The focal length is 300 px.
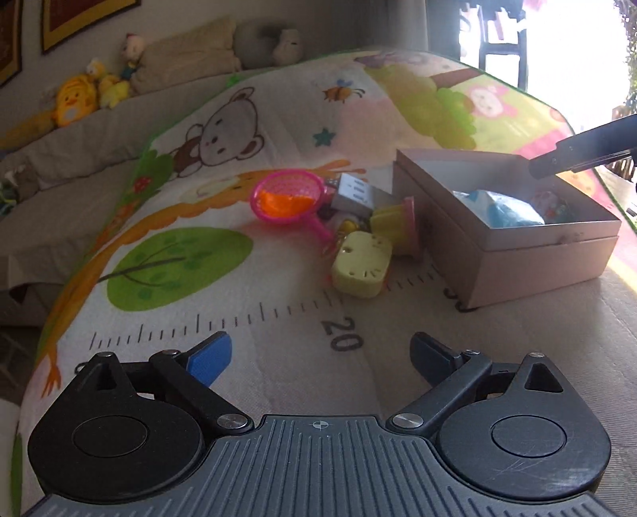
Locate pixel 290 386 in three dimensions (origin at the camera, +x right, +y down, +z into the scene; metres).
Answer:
(-0.017, 0.073, 0.166)

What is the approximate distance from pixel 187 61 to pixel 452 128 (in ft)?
3.517

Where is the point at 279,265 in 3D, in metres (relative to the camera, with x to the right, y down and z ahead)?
(-0.035, 0.003, 0.264)

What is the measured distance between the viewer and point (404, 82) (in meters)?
0.503

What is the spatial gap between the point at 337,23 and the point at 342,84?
886 mm

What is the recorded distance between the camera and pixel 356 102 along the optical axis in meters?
0.515

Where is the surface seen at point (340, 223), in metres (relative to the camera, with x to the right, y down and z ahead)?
(0.019, -0.035, 0.266)

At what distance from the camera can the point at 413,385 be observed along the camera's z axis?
160mm

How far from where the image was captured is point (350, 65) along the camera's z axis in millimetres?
564

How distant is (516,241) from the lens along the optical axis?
17.2 cm

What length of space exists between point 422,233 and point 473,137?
331mm

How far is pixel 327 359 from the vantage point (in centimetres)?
18.1

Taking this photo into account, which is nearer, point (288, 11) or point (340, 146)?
point (340, 146)

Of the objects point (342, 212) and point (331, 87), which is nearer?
point (342, 212)

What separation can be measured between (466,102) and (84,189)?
3.910ft

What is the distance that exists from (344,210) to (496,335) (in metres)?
0.175

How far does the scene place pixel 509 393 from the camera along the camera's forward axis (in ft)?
0.207

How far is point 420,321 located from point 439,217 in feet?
0.297

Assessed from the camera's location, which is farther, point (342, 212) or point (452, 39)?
point (452, 39)

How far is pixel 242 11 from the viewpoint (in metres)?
0.955

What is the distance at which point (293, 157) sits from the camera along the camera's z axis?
21.77 inches

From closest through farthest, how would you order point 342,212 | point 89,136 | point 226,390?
point 226,390
point 342,212
point 89,136

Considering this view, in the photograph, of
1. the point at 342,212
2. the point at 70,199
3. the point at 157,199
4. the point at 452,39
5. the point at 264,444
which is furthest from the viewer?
the point at 452,39
